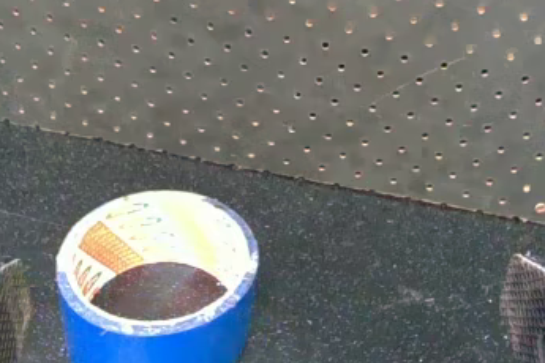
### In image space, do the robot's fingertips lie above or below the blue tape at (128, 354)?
The robot's fingertips appear above the blue tape at (128, 354) in the image.

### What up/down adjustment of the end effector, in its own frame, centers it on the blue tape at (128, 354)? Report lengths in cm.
Move 11.0 centimetres down.

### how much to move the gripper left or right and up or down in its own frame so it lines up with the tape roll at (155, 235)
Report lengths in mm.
It's 62 millimetres left and 118 millimetres down.

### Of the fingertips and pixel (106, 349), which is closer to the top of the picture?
The fingertips are closer to the top edge than pixel (106, 349).

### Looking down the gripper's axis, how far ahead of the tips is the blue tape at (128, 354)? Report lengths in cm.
That'd be 5.9 centimetres.

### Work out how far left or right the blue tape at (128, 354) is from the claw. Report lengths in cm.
5.6 centimetres left, approximately.

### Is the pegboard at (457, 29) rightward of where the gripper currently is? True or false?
True

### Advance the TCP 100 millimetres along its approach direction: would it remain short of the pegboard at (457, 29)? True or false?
True

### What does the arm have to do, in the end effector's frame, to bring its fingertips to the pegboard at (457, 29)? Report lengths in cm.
Move 11.3 centimetres right, 3.6 centimetres down and 23.3 centimetres forward.

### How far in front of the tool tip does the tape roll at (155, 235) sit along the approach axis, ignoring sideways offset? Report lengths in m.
Roughly 0.135 metres.

